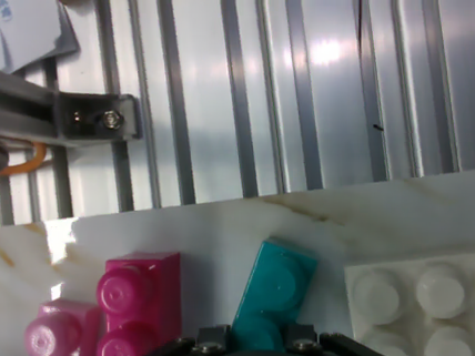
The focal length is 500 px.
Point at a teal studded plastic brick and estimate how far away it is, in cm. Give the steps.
Pixel: (285, 267)
Edge pixels: (245, 292), (298, 312)
Apparent size = √((298 - 245)² + (312 - 292)²) = 57 px
Real size ≈ 2.7 cm
Depth = focal length · real size / apparent size = 500 · 2.7 / 57 = 23.7 cm
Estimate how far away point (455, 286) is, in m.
0.253
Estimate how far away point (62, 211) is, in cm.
32.2
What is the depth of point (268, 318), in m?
0.230
